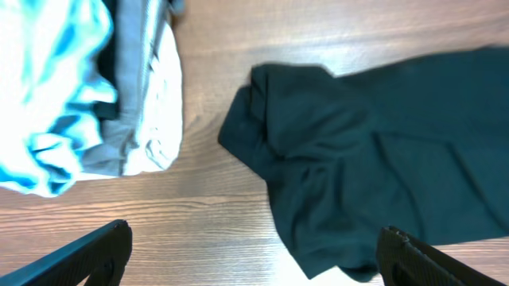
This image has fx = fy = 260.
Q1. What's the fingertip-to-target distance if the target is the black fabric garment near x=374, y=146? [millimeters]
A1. Estimated at 326 mm.

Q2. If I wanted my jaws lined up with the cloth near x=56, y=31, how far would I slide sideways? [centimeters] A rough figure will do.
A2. Just about 17 cm to the left.

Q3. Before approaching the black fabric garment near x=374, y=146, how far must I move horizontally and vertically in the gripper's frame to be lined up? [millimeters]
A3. Shift 171 mm to the right and 95 mm down.

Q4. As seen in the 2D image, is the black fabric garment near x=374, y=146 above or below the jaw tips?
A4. The black fabric garment near x=374, y=146 appears above the jaw tips in the 2D image.

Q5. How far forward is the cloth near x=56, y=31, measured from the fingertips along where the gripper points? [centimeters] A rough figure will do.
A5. Something like 17 cm.

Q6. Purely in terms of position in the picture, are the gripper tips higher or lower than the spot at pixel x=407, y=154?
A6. In the picture, the gripper tips appear lower than the spot at pixel x=407, y=154.

